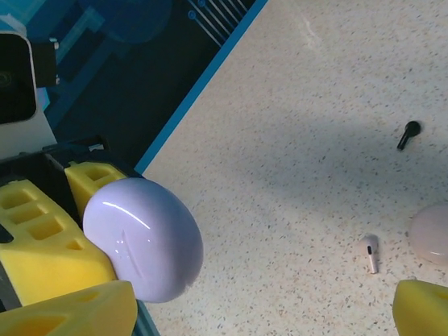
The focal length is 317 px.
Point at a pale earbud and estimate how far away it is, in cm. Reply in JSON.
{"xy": [371, 253], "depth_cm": 27.5}
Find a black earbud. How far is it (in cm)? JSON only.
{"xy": [408, 134], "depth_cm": 31.5}
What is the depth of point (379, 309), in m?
0.260
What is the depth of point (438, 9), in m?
0.383
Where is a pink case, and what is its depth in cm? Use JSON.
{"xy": [445, 234], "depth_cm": 24.0}
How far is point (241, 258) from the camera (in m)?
0.380
